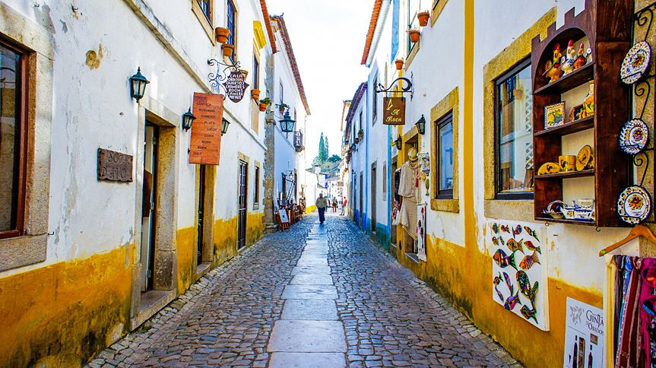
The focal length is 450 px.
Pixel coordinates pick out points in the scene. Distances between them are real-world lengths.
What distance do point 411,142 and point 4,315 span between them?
25.0 feet

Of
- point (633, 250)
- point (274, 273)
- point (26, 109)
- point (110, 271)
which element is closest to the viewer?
point (633, 250)

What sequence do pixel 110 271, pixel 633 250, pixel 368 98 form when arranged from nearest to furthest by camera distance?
pixel 633 250 < pixel 110 271 < pixel 368 98

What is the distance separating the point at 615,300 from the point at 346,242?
455 inches

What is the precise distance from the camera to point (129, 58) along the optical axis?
4.62 meters

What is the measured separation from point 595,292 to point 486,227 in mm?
1869

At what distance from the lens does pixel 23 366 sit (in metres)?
2.98

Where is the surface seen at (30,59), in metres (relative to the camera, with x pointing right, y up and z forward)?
(-1.99, 0.83, 3.02)

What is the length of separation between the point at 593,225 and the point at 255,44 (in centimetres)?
1201

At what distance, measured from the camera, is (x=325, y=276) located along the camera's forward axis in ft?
26.6

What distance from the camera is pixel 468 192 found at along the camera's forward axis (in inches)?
214

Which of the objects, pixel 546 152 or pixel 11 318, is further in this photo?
pixel 546 152

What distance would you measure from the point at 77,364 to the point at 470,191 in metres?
4.30

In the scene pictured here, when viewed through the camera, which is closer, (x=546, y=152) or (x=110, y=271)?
(x=546, y=152)

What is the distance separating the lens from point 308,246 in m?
12.7

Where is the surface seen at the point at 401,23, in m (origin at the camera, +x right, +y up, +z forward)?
(1.63, 3.56, 10.04)

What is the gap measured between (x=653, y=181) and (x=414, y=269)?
608cm

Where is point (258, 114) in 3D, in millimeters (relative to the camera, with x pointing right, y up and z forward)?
(-2147, 2159, 14055)

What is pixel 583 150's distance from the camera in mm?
2984

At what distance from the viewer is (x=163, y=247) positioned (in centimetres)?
610

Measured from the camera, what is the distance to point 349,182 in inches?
1146

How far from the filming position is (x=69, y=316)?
11.6 feet

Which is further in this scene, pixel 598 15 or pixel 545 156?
pixel 545 156
